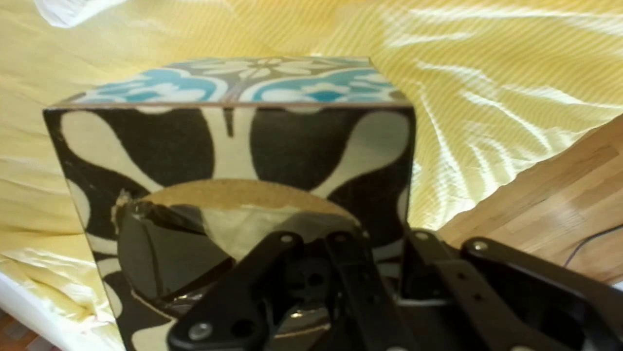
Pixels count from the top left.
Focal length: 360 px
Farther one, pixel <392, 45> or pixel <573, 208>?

Out of pixel <392, 45> and pixel <573, 208>, the one further from the camera is pixel <573, 208>.

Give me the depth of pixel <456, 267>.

Pixel <456, 267> is at a depth of 102 mm.

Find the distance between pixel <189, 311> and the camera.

The range from the camera to pixel <189, 311> is 91 mm.

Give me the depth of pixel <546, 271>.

From the viewpoint of this photo, pixel <546, 271> is 106 mm away.

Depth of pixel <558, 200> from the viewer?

The distance between the lens and pixel <558, 200> is 1460 mm.

